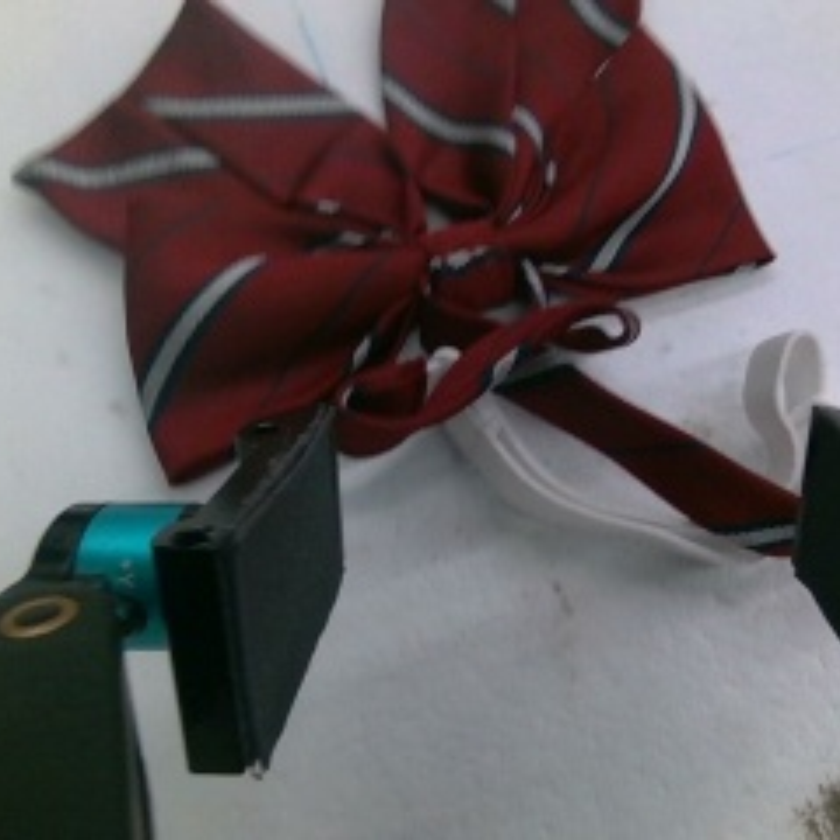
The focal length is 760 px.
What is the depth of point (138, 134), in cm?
16.3
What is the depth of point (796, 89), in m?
0.185
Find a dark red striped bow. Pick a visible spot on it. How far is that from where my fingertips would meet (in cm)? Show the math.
Where the fingertips would meet: pixel (561, 470), depth: about 11.4 cm
Dark red striped bow: pixel (264, 201), depth: about 15.7 cm
Ahead = object depth - fingertip depth = 15.7 - 11.4 = 4.3 cm
Right of the fingertips: about -5.8 cm
Down from the fingertips: about -5.3 cm
Distance = sqrt(ahead^2 + right^2 + down^2) = sqrt(4.3^2 + (-5.8)^2 + (-5.3)^2) = 9.0 cm
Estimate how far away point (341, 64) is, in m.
0.182
